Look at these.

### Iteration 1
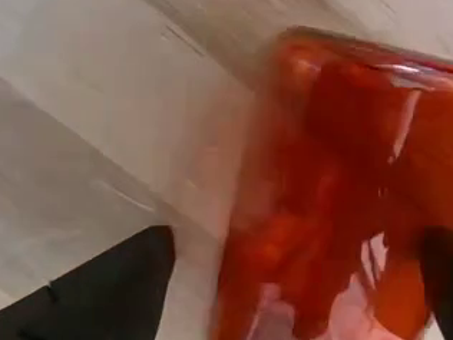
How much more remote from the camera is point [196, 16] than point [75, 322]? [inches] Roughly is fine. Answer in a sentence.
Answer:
The camera's distance to point [196, 16] is greater than its distance to point [75, 322] by 1 inch.
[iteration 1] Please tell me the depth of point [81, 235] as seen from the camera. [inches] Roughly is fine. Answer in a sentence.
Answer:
Point [81, 235] is at a depth of 4 inches.

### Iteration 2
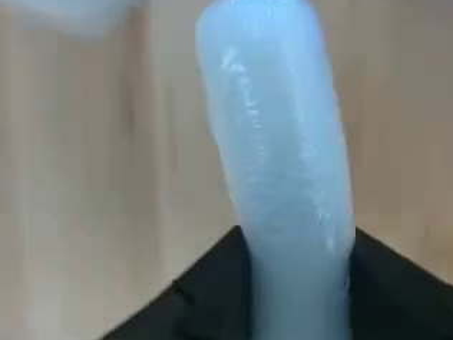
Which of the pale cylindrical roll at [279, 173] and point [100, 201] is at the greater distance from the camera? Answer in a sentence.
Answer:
Seen from the camera, of the pale cylindrical roll at [279, 173] and point [100, 201] the further one is point [100, 201].
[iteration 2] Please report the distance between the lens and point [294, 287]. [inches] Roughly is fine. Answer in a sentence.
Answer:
Along the camera's viewing axis, point [294, 287] is 3 inches out.
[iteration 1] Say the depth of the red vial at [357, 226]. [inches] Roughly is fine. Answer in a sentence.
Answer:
The camera is separated from the red vial at [357, 226] by 4 inches.

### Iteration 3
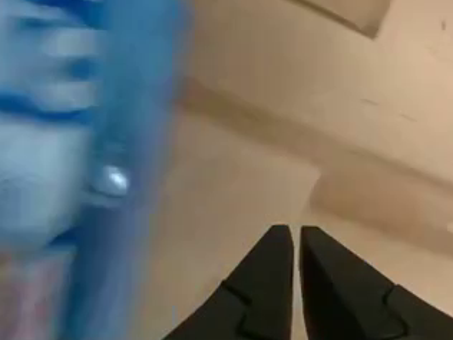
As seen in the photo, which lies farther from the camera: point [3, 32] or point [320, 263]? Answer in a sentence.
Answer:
Of point [3, 32] and point [320, 263], the one sitting further away is point [3, 32].
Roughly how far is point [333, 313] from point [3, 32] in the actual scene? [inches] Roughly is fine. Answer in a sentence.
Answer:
The vector from point [333, 313] to point [3, 32] has a length of 5 inches.
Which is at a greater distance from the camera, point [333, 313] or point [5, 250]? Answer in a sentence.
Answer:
From the camera's viewpoint, the farther of point [333, 313] and point [5, 250] is point [5, 250].
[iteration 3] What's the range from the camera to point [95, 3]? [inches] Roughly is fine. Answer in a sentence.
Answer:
The range from the camera to point [95, 3] is 6 inches.

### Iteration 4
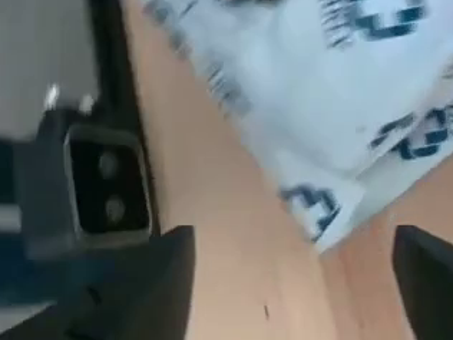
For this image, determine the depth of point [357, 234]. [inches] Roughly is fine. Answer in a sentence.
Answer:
From the lens, point [357, 234] is about 7 inches away.
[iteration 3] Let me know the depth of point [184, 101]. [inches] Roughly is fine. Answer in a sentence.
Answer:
From the lens, point [184, 101] is about 6 inches away.
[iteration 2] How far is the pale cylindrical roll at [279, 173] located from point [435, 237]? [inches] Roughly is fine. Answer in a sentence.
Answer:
Between the pale cylindrical roll at [279, 173] and point [435, 237], the distance is 2 inches.
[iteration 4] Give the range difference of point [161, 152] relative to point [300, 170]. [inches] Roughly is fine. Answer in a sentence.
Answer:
Depth-wise, point [161, 152] exceeds point [300, 170] by 2 inches.
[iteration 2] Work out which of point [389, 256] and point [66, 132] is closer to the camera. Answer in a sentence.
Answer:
Between point [389, 256] and point [66, 132], the lens is nearest to point [389, 256].
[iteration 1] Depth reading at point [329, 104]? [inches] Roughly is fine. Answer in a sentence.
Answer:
The estimated depth of point [329, 104] from the camera is 3 inches.
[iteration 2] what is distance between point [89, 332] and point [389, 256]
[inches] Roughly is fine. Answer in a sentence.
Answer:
Measured in 3D, the distance from point [89, 332] to point [389, 256] is 3 inches.
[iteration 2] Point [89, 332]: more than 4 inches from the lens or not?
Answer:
Yep
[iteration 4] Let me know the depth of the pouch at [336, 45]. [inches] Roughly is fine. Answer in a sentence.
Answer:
The pouch at [336, 45] has a depth from the camera of 5 inches.
